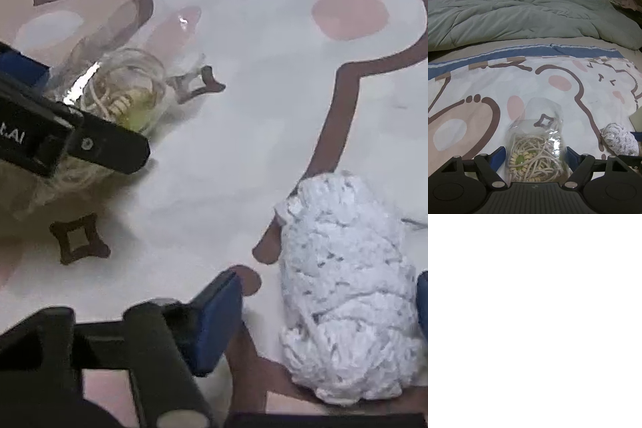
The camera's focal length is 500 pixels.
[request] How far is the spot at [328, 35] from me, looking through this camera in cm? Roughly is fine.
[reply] The picture puts the spot at [328, 35] at a depth of 25cm.
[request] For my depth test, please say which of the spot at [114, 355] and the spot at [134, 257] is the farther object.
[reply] Ranking the spot at [114, 355] and the spot at [134, 257] by depth, the farther comes out as the spot at [134, 257].
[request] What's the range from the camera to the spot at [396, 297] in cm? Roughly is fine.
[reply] Seen from the camera, the spot at [396, 297] lies at a depth of 14cm.
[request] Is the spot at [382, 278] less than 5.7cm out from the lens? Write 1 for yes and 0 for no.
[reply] 0
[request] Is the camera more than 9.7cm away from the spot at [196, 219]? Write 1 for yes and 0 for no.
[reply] 1
